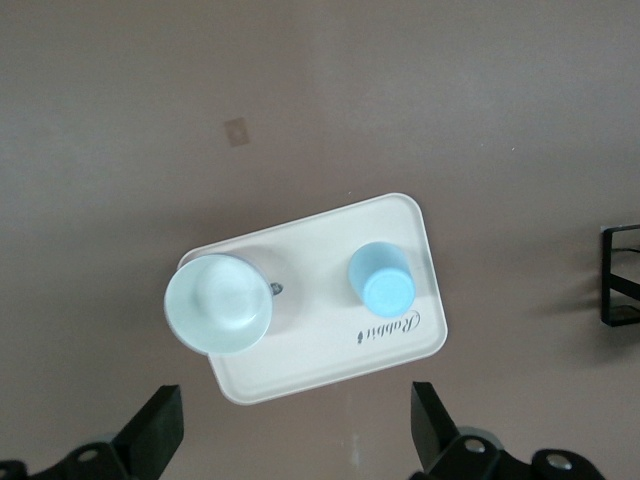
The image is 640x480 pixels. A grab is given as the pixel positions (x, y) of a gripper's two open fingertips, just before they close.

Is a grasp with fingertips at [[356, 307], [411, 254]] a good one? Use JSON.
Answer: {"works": true}

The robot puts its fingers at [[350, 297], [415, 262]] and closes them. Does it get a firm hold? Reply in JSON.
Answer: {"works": true}

